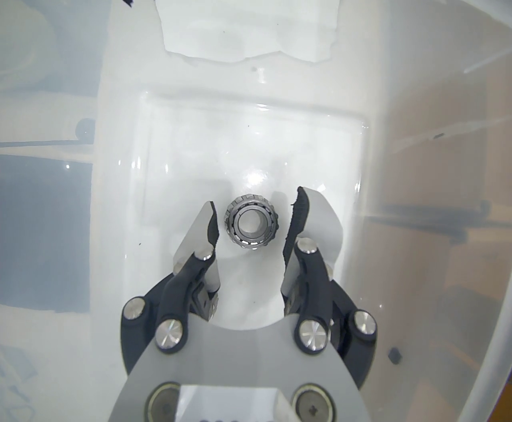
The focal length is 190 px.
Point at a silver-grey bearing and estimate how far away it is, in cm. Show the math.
Location: (250, 224)
Endpoints: (231, 202), (270, 241)
Apparent size = √((270 - 231)² + (241 - 202)²) = 55 px
True size ≈ 3.9 cm
Distance from the camera = focal length · true size / apparent size = 190 · 3.9 / 55 = 13.5 cm
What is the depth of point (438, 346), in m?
0.079
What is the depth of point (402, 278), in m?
0.107
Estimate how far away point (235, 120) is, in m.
0.138
